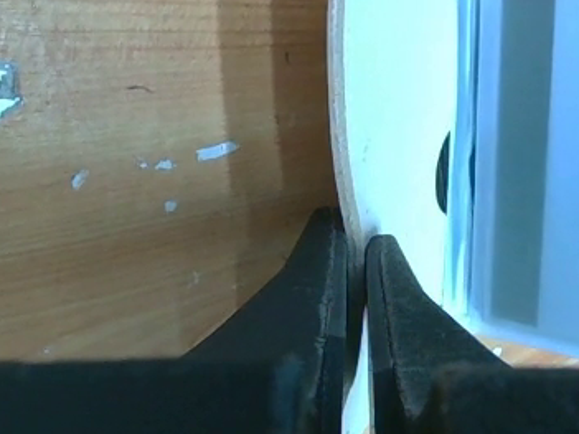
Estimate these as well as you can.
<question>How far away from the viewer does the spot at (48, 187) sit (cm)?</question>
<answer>approximately 11.7 centimetres</answer>
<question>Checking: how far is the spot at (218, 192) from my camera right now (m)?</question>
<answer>approximately 0.138 metres</answer>
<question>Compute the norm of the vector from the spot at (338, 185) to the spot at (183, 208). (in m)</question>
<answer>approximately 0.029 metres</answer>
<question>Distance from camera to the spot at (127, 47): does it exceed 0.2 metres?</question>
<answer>no</answer>
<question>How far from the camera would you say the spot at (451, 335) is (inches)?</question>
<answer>approximately 3.5 inches</answer>
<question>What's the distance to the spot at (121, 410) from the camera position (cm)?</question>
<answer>approximately 3.5 centimetres</answer>
